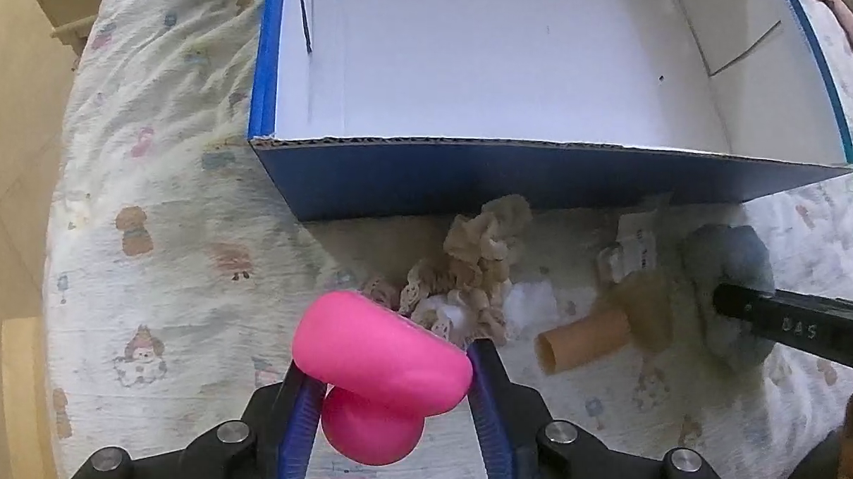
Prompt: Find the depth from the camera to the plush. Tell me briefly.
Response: About 8.1 in from the camera.

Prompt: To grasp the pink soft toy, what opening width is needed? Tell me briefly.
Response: 1.4 in, roughly.

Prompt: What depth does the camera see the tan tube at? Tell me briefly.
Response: Close to 8.2 in.

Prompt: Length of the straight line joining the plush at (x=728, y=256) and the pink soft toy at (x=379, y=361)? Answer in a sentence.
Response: It's about 9.3 in.

